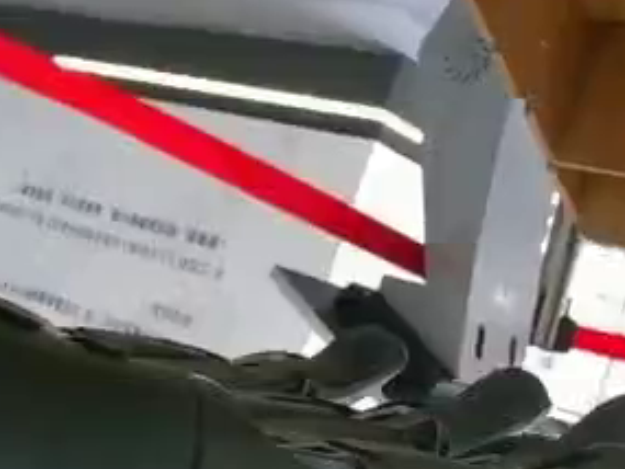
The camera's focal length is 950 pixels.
Relative to the camera, the point at x=593, y=93 sits at a depth of 0.30 m.
The estimated depth of the point at x=262, y=51 from the camera is 3.66 m.
The point at x=450, y=106 is at a depth of 1.45 m.
Seen from the camera, the point at x=393, y=152 lies at a depth of 3.38 m.
Seen from the camera, of the point at x=1, y=275 and the point at x=479, y=342 the further one is the point at x=1, y=275.
The Euclidean distance from the point at x=479, y=342 to the point at x=262, y=51 measures 2.48 m.
The point at x=393, y=152 and the point at x=593, y=93 sit about 3.10 m from each other.
